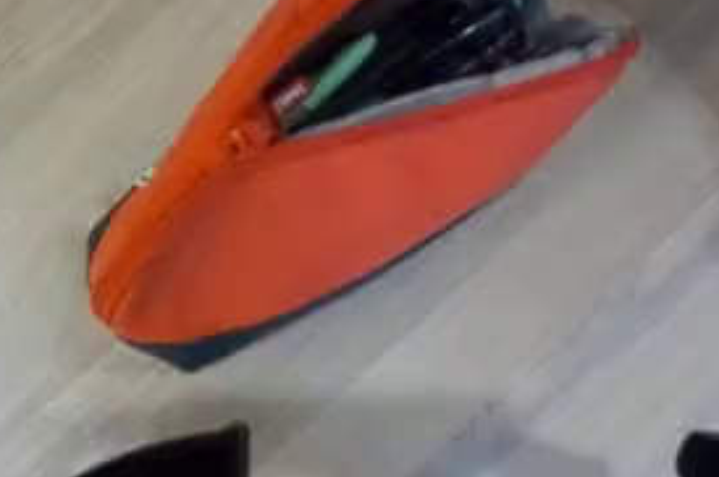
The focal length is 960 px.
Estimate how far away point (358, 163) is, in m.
0.340
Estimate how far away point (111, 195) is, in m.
0.424
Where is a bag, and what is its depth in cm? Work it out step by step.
Position in the image: (337, 158)
Endpoints: (259, 22), (418, 247)
Span in pixels = sqrt((418 - 259)^2 + (247 - 22)^2) = 276 px
Actual span ≈ 10.6 cm
Depth = focal length * actual span / span in pixels = 960 * 10.6 / 276 = 36.9 cm
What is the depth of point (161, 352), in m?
0.411
